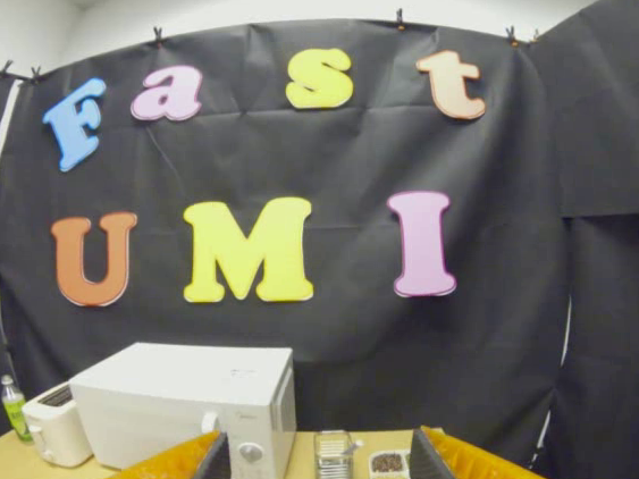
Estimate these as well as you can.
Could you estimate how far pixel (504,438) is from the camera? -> 88.6 centimetres
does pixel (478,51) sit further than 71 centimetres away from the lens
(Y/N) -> Y
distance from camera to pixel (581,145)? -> 81.2 centimetres
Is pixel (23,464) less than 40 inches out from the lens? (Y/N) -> Y
